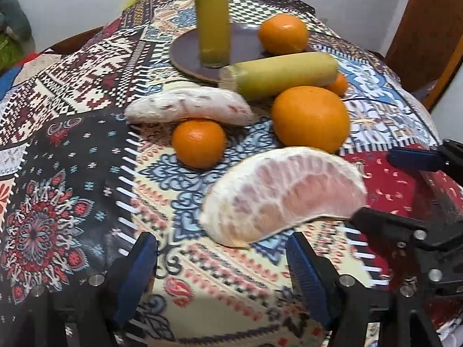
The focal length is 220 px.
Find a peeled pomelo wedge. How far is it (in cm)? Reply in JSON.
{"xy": [274, 191], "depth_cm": 12.5}
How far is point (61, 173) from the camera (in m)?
0.14
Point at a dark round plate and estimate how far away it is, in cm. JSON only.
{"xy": [246, 47], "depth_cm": 26.8}
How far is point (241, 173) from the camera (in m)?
0.13
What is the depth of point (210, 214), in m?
0.12
